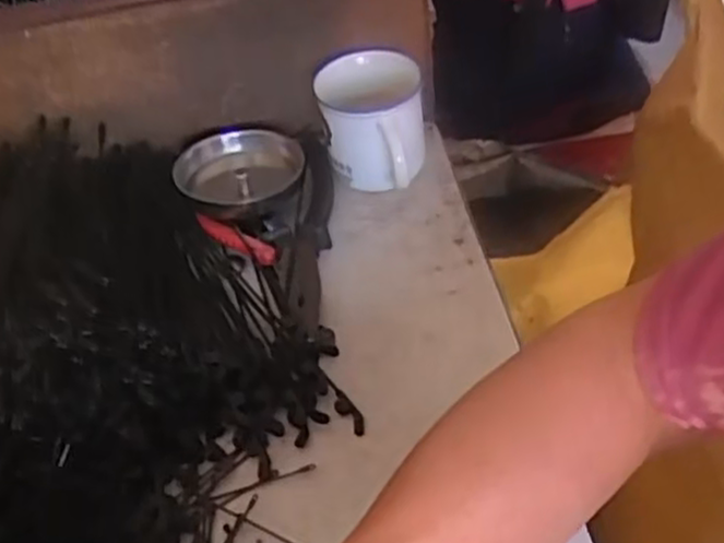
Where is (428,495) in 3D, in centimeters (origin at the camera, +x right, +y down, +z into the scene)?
(2.3, 7.8, 27.6)

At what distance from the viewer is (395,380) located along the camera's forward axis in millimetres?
415

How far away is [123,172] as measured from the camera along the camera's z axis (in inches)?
21.00

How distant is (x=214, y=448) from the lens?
0.395 meters

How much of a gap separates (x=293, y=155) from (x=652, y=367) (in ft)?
0.996

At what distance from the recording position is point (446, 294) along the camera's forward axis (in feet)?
1.488

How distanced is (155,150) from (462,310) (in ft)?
0.818

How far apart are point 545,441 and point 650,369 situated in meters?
0.049

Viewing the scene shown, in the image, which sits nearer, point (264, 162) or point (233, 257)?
point (233, 257)

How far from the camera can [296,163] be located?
53.7 centimetres

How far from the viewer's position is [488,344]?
420 millimetres

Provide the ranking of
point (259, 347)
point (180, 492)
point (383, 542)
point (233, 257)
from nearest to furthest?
point (383, 542) → point (180, 492) → point (259, 347) → point (233, 257)

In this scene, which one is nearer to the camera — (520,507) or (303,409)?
(520,507)

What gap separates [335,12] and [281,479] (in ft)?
0.972

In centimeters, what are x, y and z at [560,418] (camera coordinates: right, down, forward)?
(7.5, 5.6, 29.8)

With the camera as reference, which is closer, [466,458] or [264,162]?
[466,458]

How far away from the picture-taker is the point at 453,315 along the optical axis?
43.9 cm

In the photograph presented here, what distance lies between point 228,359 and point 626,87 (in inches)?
28.90

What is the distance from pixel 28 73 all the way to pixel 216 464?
0.925ft

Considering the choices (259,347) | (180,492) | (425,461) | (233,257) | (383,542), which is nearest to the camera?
(383,542)

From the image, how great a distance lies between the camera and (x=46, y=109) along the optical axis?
1.762 feet

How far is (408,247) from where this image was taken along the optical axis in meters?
0.485

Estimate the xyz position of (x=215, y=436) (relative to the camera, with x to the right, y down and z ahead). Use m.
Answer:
(-0.072, 0.083, 0.401)
